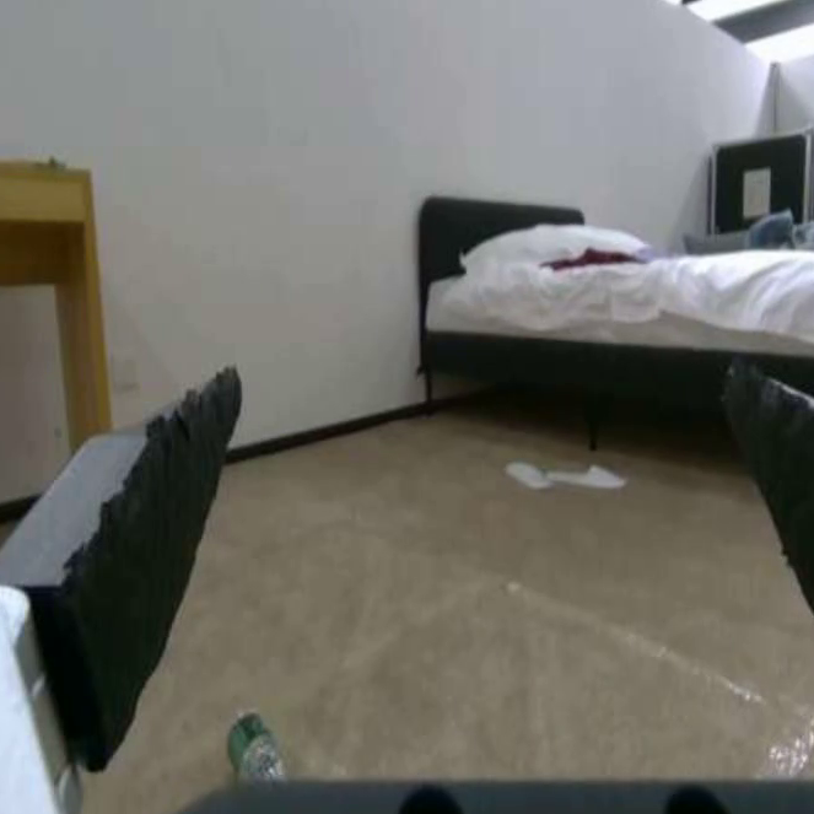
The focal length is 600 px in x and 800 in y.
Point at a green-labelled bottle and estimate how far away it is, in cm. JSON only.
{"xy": [252, 748], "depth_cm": 86.3}
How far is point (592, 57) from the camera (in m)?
3.838
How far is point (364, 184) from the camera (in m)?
2.733
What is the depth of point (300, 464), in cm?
236.6
